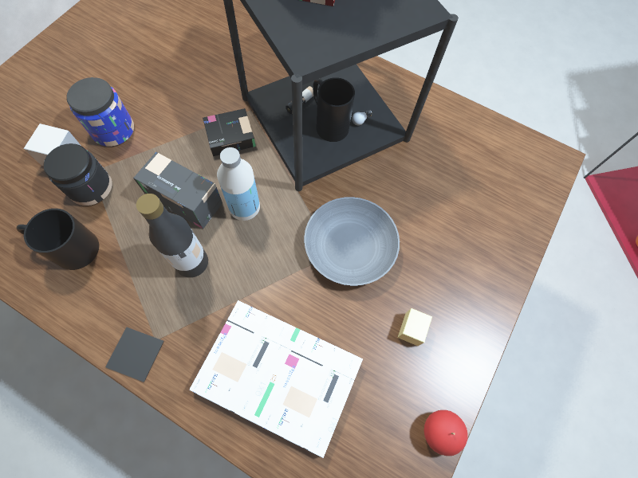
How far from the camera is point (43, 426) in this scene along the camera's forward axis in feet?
4.042

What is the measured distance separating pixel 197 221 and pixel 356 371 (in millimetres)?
384

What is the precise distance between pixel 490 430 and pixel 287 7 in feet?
4.194

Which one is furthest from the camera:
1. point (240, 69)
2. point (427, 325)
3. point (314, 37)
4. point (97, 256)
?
point (240, 69)

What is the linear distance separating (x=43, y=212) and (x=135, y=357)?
285 millimetres

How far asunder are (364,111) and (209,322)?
53.1 centimetres

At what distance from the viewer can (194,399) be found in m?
0.667

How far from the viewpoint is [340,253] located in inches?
30.20

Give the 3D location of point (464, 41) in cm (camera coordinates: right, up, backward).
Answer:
(66.6, 90.7, -189.5)

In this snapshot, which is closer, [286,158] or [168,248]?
[168,248]

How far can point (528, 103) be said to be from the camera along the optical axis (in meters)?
1.769

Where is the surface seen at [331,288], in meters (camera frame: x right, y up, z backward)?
(0.022, -0.090, -0.746)

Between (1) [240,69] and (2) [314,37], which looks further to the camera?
(1) [240,69]

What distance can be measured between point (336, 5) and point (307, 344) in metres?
0.521

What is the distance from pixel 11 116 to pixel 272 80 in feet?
1.800

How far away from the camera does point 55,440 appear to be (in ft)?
4.001

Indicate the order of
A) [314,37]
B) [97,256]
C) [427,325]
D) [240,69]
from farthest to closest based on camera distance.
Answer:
1. [240,69]
2. [97,256]
3. [427,325]
4. [314,37]

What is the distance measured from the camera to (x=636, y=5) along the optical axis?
2026 millimetres

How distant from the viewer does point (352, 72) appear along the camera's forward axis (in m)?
0.918

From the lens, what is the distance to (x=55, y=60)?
36.35 inches

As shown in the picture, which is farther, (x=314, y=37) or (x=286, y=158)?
(x=286, y=158)

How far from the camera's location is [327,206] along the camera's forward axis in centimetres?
77.4

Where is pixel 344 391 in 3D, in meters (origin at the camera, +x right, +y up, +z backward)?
(0.041, -0.241, -0.654)
